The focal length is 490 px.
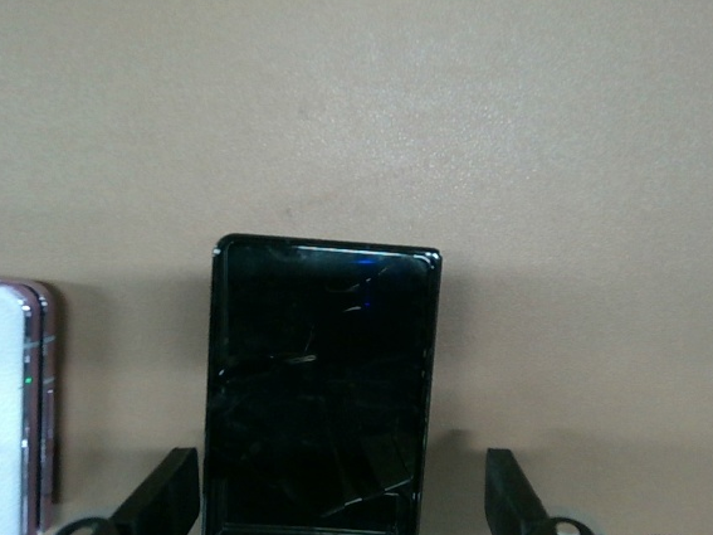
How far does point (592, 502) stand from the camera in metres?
0.165

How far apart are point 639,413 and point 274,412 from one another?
0.122 m

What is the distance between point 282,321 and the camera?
0.482 feet

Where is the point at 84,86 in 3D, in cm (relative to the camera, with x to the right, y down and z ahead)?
(-8.6, -5.7, 15.7)

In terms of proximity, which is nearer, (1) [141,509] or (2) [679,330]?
(1) [141,509]

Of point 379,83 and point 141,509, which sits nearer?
point 141,509

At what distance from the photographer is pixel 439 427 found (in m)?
0.164

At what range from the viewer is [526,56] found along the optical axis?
0.152 m

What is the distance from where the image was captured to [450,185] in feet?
0.514

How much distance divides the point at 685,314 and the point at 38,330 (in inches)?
8.21

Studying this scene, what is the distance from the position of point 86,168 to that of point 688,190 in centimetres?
19.6

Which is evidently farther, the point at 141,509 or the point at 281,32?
the point at 281,32

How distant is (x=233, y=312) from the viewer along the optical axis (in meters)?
0.147

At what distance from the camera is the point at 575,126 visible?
15.4cm

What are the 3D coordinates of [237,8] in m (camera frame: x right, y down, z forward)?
(-0.037, -0.081, 0.154)

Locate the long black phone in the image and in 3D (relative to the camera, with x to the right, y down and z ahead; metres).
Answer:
(321, 395), at (-0.011, 0.039, 0.148)

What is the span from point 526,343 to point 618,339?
0.102ft

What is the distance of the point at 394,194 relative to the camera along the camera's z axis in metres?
0.158
